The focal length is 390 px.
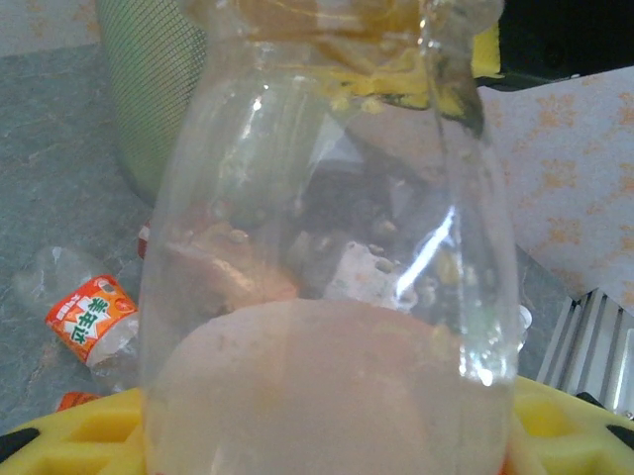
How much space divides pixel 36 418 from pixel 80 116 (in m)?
0.322

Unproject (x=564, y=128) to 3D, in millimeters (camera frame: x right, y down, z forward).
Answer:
(356, -156, 545)

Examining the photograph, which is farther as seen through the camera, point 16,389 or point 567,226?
point 567,226

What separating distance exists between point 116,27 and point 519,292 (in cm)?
55.9

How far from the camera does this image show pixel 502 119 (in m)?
0.590

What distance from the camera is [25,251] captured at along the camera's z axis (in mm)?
337

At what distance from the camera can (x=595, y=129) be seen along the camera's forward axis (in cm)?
52.3

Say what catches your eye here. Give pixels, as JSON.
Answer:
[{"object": "clear bottle", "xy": [327, 247]}]

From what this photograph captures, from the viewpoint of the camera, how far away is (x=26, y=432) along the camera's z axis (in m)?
0.065

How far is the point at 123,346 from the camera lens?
0.896ft

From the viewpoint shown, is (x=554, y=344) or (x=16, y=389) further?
(x=554, y=344)

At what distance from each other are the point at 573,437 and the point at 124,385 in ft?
0.960

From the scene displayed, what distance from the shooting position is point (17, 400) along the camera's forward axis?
0.911 ft

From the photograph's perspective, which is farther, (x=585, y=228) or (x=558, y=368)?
(x=585, y=228)

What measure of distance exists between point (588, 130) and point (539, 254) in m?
0.215

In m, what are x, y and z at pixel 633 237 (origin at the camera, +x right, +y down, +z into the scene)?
(0.462, -0.002, 0.555)

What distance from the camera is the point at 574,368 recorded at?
500mm

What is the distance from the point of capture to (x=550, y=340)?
51.4 centimetres
